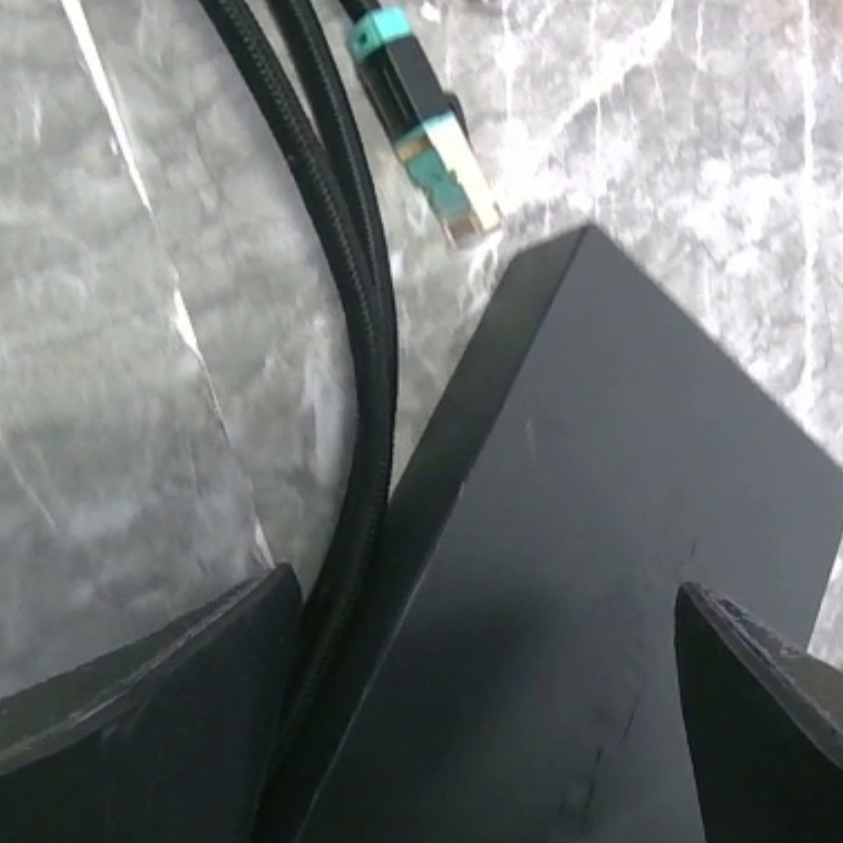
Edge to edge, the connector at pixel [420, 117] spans 1.4 cm.
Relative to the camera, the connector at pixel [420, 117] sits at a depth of 16.5 cm.
